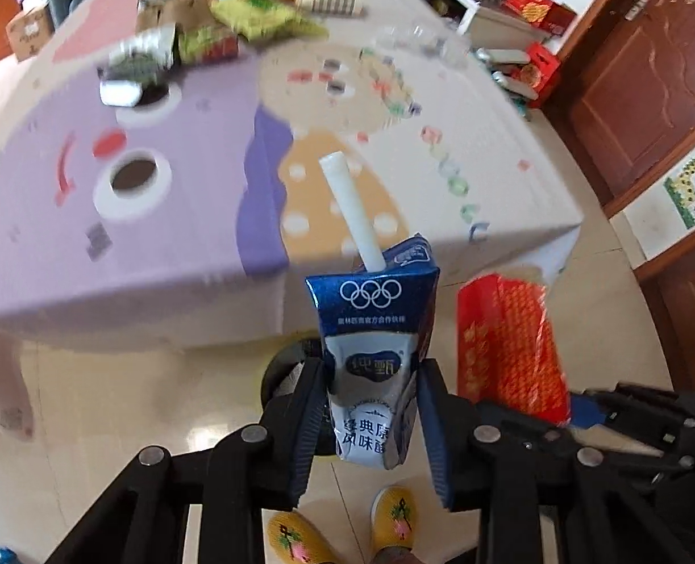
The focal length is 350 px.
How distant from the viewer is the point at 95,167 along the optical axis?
0.22m

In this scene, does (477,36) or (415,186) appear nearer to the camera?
(415,186)

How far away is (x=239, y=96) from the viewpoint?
0.918 ft

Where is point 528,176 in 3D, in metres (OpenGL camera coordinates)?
(0.186, 0.110, -0.316)

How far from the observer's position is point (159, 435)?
2.305 ft

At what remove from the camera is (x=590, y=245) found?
1.30 meters

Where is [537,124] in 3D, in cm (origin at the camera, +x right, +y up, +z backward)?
(105.4, 88.7, -160.8)

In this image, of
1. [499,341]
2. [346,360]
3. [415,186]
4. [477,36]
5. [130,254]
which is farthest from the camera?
[477,36]

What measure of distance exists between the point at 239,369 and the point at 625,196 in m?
1.84

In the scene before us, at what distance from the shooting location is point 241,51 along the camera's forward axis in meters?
0.31

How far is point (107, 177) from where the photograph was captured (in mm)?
221

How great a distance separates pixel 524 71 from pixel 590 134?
553 mm

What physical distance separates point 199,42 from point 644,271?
6.298ft

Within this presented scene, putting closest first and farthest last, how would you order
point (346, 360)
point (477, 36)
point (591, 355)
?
point (346, 360) → point (591, 355) → point (477, 36)

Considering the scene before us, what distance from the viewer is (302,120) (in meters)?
0.28

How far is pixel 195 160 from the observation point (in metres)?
0.24

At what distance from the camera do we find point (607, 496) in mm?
47

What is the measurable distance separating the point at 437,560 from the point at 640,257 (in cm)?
161.8

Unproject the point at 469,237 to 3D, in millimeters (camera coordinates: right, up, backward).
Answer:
(97, 35, -266)

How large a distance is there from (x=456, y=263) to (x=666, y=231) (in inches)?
64.41

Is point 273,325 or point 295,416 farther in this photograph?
point 273,325

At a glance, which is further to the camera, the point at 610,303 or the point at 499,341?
the point at 610,303

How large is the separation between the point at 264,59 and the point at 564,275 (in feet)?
4.24
